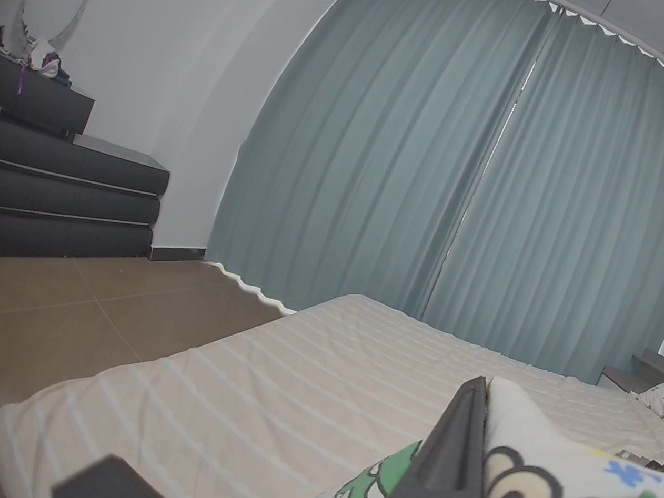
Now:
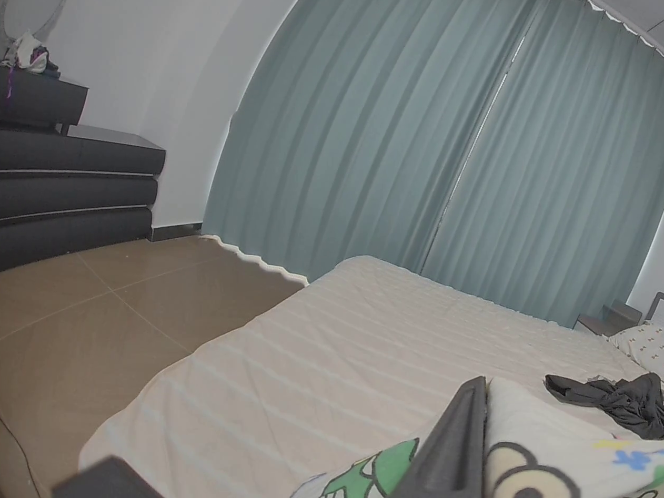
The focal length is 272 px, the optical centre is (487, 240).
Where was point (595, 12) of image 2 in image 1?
[608, 37]
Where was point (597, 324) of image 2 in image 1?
[625, 378]
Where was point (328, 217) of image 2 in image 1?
[326, 253]
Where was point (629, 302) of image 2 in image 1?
[661, 351]
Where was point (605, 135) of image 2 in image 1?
[626, 164]
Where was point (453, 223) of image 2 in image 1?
[458, 264]
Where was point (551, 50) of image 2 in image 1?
[563, 77]
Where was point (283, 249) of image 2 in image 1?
[282, 282]
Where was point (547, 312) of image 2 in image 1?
[566, 365]
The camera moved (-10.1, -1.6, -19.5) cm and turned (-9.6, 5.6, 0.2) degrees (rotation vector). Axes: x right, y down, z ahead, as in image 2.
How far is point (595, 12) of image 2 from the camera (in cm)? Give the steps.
Same point in image 1: (608, 37)
Lens distortion: too large to triangulate
Depth by eye ≈ 175.7 cm
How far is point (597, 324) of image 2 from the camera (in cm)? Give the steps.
Same point in image 1: (625, 378)
Lens distortion: too large to triangulate
Depth by eye ≈ 202.1 cm
